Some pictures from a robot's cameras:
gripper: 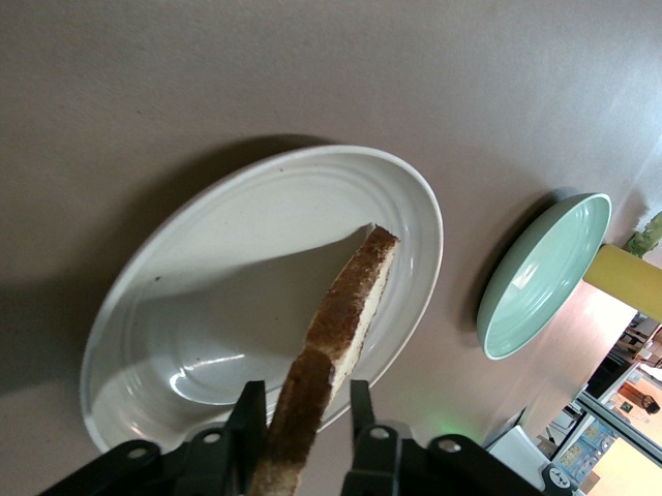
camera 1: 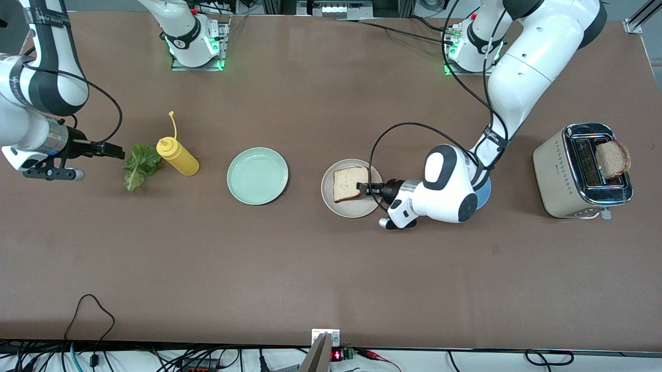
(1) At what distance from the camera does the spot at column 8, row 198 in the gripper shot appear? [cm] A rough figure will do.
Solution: 13
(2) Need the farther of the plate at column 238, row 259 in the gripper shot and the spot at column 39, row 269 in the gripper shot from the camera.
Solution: plate at column 238, row 259 in the gripper shot
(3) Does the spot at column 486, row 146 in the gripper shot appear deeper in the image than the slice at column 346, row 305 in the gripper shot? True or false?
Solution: True.
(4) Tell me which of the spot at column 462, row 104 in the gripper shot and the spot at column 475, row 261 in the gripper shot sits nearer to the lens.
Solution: spot at column 462, row 104 in the gripper shot
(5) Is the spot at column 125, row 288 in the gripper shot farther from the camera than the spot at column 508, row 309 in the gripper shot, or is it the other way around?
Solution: spot at column 508, row 309 in the gripper shot
